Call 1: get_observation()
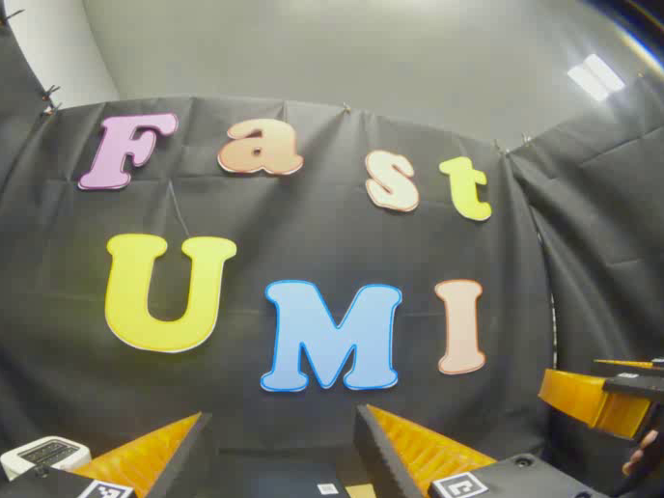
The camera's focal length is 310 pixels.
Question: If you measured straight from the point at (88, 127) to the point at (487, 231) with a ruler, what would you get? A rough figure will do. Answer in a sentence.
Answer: They're about 148 centimeters apart.

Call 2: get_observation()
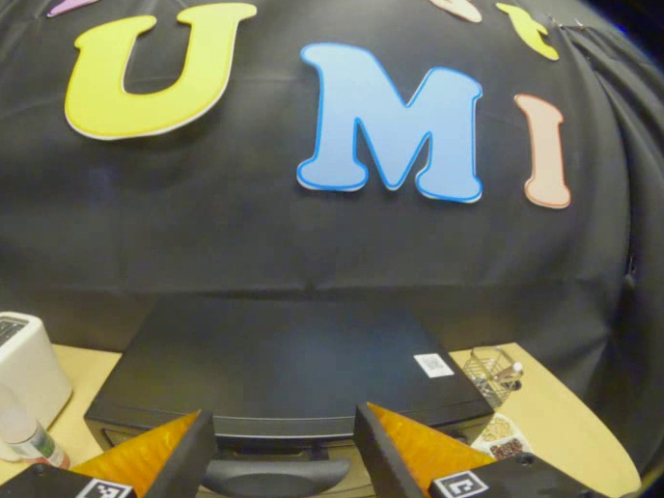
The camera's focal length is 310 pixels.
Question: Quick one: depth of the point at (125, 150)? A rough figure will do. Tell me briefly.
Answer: Looks like 38 centimeters.

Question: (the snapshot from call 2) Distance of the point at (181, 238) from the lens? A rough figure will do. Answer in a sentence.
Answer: The depth is 45 centimeters.

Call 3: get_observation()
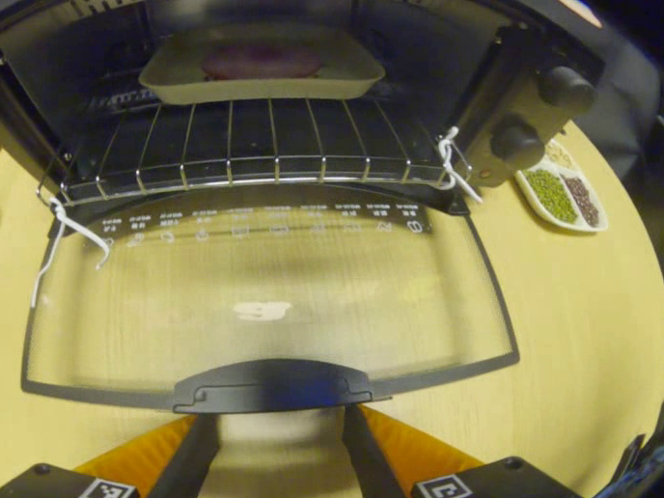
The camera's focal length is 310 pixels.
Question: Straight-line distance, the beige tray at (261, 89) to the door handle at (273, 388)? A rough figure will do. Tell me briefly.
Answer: Roughly 19 centimeters.

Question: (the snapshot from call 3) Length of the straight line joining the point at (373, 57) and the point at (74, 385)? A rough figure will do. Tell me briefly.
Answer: Approximately 32 centimeters.

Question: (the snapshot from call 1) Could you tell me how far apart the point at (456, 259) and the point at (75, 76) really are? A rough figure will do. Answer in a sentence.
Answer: I get 267 centimeters.

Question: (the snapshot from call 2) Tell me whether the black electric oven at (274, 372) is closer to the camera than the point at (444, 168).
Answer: Yes.

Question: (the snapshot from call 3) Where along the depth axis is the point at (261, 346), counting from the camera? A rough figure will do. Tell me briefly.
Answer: Somewhere near 15 centimeters.

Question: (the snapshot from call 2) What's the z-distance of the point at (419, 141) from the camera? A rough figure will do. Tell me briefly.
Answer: Around 51 centimeters.

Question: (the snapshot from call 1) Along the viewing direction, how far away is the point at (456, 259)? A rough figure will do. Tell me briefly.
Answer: Somewhere near 95 centimeters.

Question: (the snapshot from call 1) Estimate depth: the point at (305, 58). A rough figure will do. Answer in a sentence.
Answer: The point at (305, 58) sits about 195 centimeters away.

